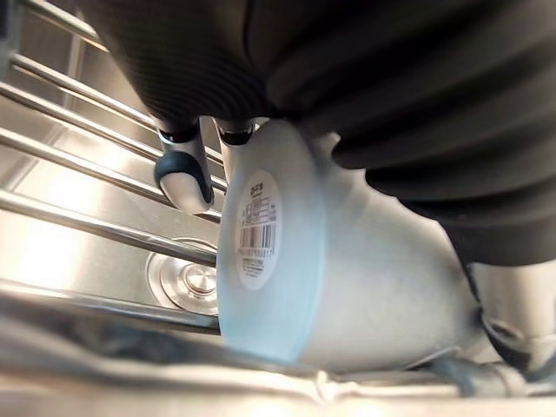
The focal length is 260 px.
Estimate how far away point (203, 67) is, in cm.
7.2
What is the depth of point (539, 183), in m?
0.053
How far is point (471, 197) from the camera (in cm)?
5.9
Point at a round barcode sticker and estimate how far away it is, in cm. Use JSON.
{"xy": [259, 208], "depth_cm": 9.8}
